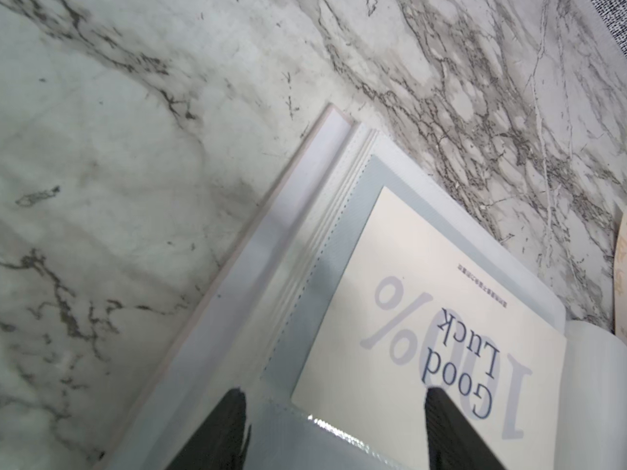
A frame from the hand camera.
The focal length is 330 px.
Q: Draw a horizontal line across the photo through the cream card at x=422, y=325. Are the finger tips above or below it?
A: Below
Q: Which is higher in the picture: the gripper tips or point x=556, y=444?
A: The gripper tips
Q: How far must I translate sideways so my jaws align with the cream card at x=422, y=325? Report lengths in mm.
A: Right: 40 mm
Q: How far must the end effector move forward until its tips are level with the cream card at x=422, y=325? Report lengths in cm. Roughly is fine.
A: About 5 cm
